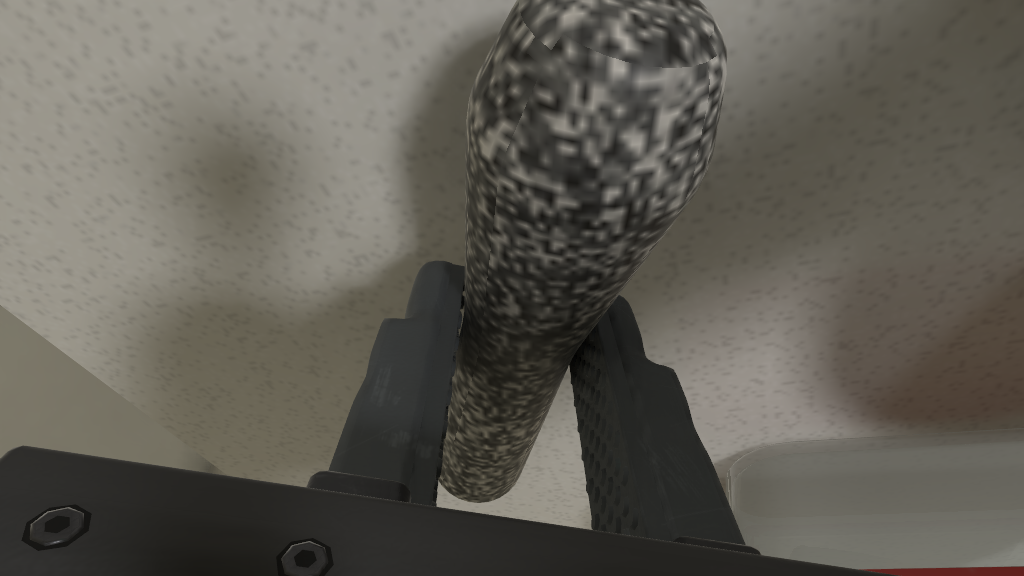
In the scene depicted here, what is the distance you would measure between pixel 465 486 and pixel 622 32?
13.4 cm

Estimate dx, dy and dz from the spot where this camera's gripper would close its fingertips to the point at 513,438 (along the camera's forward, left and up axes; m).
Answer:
(0.003, 0.001, -0.031)

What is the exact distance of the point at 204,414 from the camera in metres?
0.244

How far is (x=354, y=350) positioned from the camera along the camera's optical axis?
20.8 centimetres

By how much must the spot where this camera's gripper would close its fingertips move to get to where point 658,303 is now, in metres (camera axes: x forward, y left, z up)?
(0.030, -0.040, 0.002)

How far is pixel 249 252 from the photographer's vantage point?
0.178 meters

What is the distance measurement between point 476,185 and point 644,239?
27mm

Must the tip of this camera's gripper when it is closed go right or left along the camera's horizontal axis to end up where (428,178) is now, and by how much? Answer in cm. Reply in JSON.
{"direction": "left", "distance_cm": 2.2}

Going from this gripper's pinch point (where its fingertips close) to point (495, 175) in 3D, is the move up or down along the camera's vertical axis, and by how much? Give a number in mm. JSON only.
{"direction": "up", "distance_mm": 22}

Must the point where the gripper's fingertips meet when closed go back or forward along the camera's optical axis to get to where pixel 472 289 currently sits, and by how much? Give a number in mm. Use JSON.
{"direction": "back", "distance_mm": 32}

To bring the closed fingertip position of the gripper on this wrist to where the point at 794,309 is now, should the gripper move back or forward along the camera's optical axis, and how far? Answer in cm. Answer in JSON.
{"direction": "forward", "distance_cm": 2.8}

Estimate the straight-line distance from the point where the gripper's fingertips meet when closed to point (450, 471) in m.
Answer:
0.054

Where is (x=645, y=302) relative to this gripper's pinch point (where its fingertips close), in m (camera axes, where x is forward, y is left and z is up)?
(0.030, -0.037, 0.002)

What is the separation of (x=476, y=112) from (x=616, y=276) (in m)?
0.035

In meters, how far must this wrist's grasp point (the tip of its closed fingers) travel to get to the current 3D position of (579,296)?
0.046

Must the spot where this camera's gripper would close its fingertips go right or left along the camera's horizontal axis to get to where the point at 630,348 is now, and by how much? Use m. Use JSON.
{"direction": "right", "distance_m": 0.022}

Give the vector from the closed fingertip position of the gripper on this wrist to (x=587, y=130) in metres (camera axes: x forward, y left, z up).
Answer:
(-0.070, -0.008, 0.026)

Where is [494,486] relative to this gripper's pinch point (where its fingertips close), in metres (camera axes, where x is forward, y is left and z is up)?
(0.024, 0.007, -0.049)

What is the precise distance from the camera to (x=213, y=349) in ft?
0.698

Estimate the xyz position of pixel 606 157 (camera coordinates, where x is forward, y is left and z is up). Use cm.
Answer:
(8.4, -1.2, 1.7)
